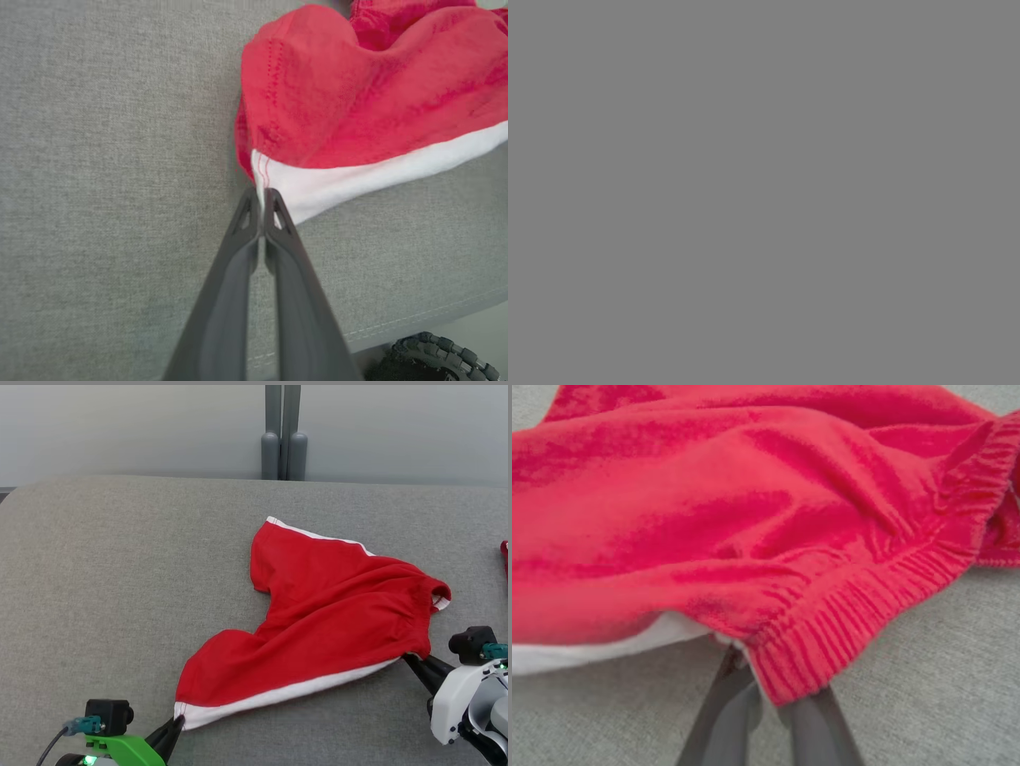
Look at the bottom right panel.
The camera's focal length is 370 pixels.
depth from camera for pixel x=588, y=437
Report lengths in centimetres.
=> 15.8 centimetres
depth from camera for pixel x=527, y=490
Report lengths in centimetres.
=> 16.2 centimetres
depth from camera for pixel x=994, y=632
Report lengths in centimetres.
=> 13.7 centimetres
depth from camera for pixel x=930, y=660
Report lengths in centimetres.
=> 13.3 centimetres
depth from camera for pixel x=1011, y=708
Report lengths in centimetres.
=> 12.2 centimetres
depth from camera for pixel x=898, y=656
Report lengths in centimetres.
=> 13.4 centimetres
